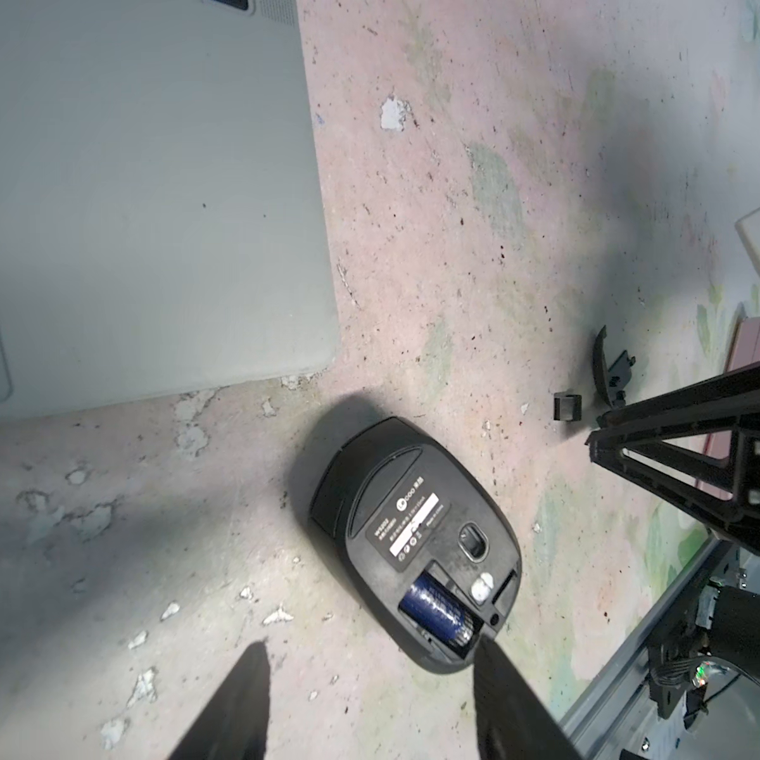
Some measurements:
**Question:** Reading the picture downward from its upper edge, which comes last, the silver-grey laptop seen at [52, 223] or the blue battery seen at [429, 603]?
**Answer:** the blue battery

**Question:** A person stands in front of the camera, facing it. Which of their hands, left or right, is nearer to the silver-grey laptop seen at [52, 223]?
**Answer:** right

**Question:** Would a small leftward step of the gripper, as seen by the wrist camera, shrink its side-to-side gap to the silver-grey laptop seen at [52, 223]?
**Answer:** yes

